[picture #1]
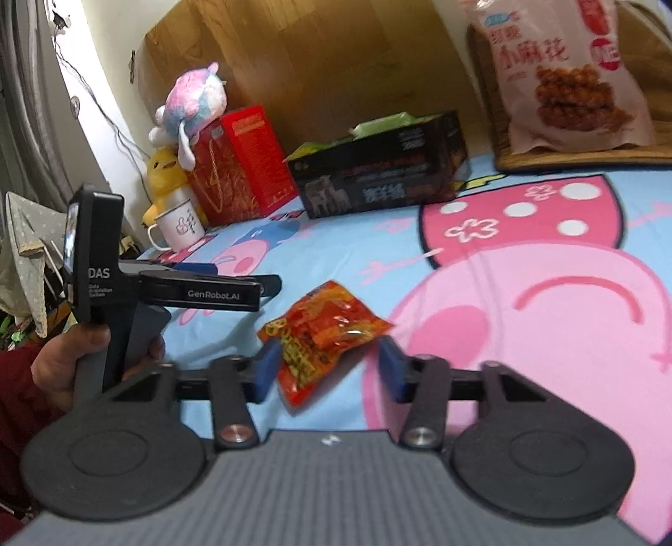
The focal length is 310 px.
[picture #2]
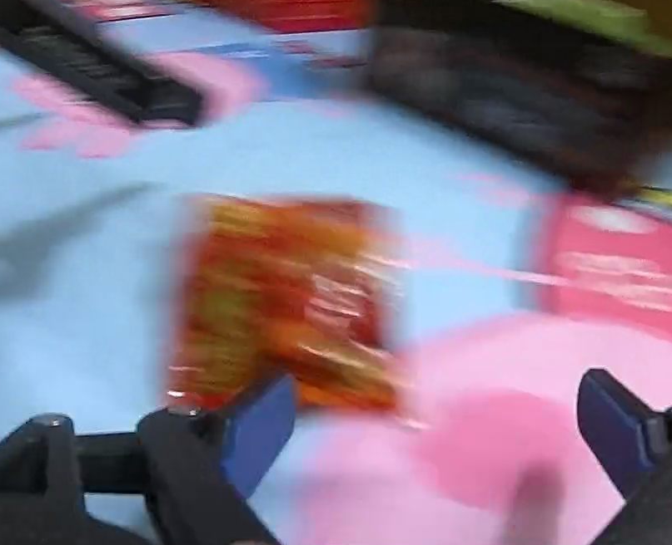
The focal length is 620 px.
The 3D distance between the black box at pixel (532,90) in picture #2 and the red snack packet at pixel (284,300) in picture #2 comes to 0.219 metres.
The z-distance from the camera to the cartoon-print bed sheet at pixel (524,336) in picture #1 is 0.130 metres.
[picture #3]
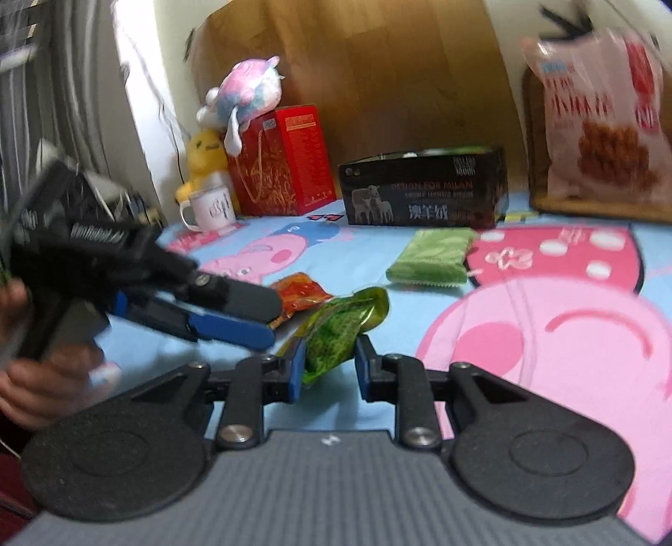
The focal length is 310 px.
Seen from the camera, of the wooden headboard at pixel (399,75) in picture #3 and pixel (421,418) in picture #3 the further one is the wooden headboard at pixel (399,75) in picture #3.
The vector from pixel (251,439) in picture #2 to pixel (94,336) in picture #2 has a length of 0.099 metres.
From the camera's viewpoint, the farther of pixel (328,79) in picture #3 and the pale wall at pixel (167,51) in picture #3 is the pale wall at pixel (167,51) in picture #3.
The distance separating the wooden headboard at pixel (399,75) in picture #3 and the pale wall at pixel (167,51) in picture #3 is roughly 0.775 metres.
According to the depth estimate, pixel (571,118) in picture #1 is 0.250 metres from the camera.
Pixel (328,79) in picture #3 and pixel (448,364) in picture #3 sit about 0.560 metres from each other.
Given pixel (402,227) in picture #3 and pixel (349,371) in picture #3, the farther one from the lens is pixel (402,227) in picture #3.
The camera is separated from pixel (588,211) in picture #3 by 0.262 metres.
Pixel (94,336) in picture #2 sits 0.185 metres from the camera.
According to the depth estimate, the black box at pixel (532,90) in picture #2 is 0.313 metres from the camera.
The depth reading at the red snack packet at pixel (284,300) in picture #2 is 0.162 metres.
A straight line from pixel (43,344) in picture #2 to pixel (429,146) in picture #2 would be 0.228 metres long.
